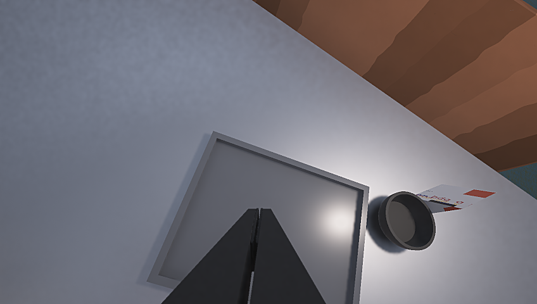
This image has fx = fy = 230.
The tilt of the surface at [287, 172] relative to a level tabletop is 0°.
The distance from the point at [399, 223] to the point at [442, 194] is 76 mm.
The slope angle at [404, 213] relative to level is 0°.
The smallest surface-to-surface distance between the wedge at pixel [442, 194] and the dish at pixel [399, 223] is 6 mm.
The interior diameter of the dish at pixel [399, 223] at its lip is 64 mm.
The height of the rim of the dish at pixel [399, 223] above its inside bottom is 22 mm.
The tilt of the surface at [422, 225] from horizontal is 72°.
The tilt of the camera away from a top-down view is 26°.
